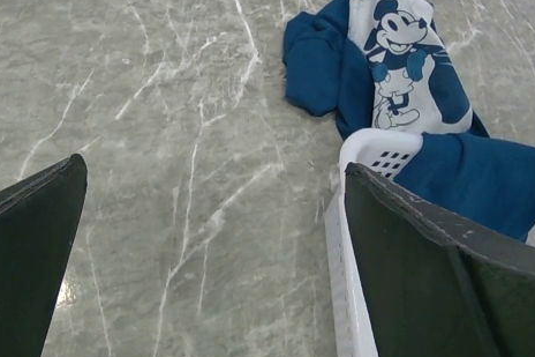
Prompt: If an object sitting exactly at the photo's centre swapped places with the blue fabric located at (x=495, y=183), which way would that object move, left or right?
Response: Right

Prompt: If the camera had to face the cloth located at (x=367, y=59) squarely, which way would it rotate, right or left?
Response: Right

